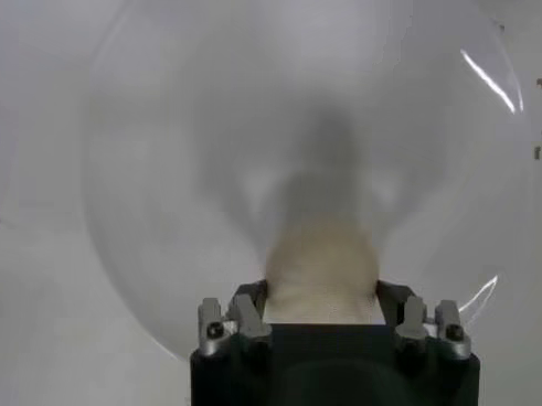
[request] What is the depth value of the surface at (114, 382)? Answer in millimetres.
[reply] Depth: 271 millimetres.
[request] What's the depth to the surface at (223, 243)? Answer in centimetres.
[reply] It's about 26.3 centimetres away.
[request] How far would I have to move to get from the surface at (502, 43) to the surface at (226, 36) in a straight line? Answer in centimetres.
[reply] approx 21.4 centimetres
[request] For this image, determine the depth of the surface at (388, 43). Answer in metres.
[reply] Looks like 0.248 metres.
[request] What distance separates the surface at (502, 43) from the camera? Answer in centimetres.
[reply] Estimated at 26.8 centimetres.
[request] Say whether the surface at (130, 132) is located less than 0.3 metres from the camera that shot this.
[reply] yes
